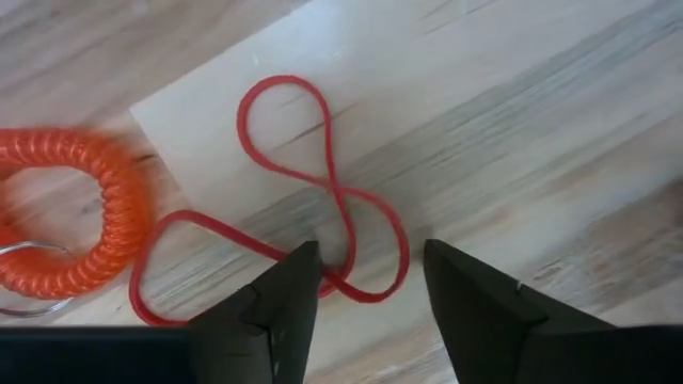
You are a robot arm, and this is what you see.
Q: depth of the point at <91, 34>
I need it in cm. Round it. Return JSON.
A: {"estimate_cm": 9}
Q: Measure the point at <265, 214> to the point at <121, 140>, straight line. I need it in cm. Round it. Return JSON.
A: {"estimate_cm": 4}
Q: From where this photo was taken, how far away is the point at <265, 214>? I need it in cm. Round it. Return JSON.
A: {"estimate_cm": 10}
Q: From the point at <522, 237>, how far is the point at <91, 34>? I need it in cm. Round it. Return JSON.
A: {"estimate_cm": 13}
